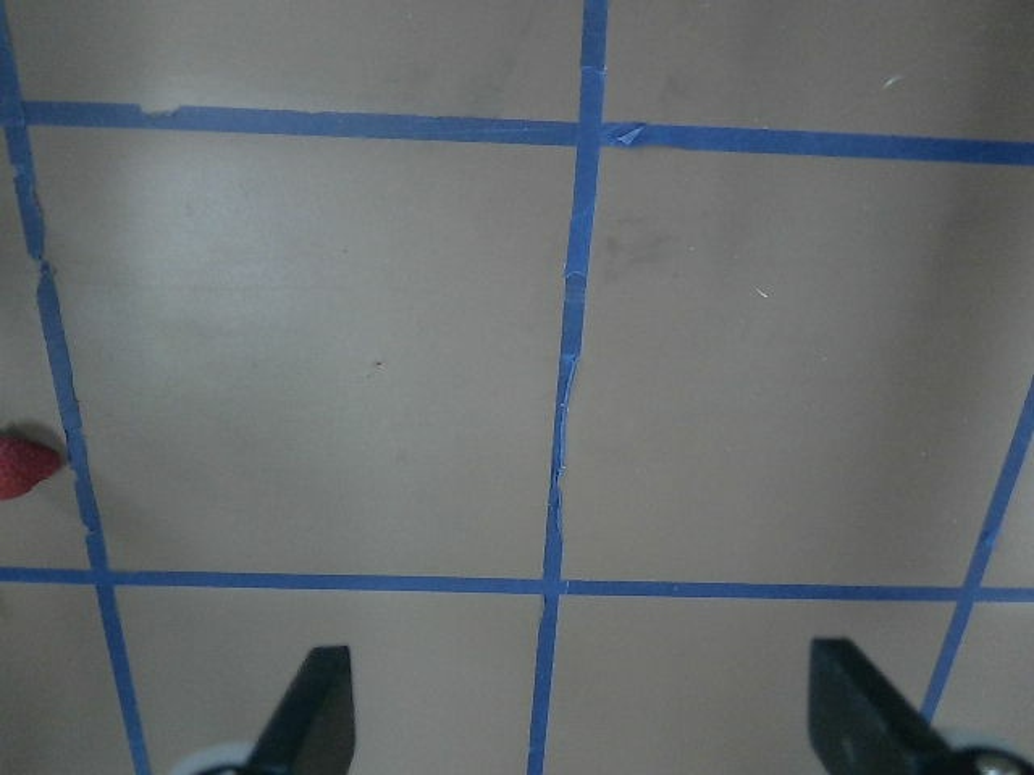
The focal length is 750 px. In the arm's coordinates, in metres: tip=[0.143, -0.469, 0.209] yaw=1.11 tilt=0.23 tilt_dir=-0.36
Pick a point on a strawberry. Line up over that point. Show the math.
Strawberry: at (26, 460)
Spot straight below the gripper: (535, 366)
Gap right in the picture ≈ -0.242 m
Gap up in the picture ≈ -0.033 m
Picture right, in the arm's axes = (cos(yaw), sin(yaw)) = (cos(1.11), sin(1.11)) = (0.445, 0.896)
Picture up, in the arm's axes = (-sin(yaw), cos(yaw)) = (-0.896, 0.445)
Move = gap right × picture right + gap up × picture up = -0.242 × (0.445, 0.896) + (-0.033) × (-0.896, 0.445) = (-0.078, -0.232) m
New position = tip + move = (0.143, -0.469) + (-0.078, -0.232) = (0.065, -0.701) m
Length of the move = √((-0.078)² + (-0.232)²) = 0.245 m
Lined up already (within 0.02 m)? 0.245 ≥ 0.02, so no
